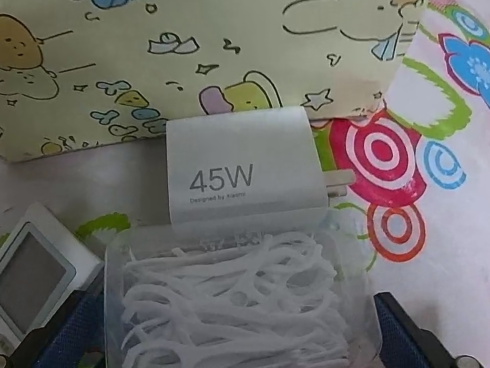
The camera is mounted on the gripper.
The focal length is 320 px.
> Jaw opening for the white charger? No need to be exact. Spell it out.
Two inches
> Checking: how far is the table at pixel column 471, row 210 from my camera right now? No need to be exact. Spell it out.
Five inches
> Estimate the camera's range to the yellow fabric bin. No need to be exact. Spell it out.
Three inches
